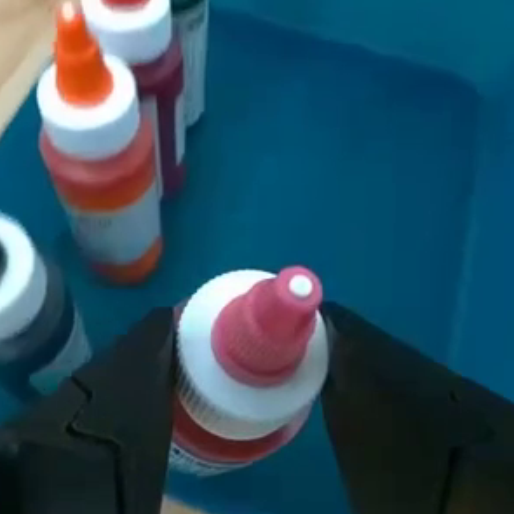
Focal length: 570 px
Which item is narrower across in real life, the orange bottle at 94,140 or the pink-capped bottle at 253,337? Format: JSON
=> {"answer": "pink-capped bottle"}
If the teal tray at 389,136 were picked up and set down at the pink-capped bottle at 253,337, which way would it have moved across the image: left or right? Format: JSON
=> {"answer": "left"}
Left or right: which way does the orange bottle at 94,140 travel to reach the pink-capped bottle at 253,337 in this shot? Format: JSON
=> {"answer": "right"}
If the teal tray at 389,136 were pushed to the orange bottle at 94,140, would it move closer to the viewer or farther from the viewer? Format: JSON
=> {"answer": "closer"}
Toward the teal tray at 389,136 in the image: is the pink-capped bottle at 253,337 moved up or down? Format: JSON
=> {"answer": "up"}
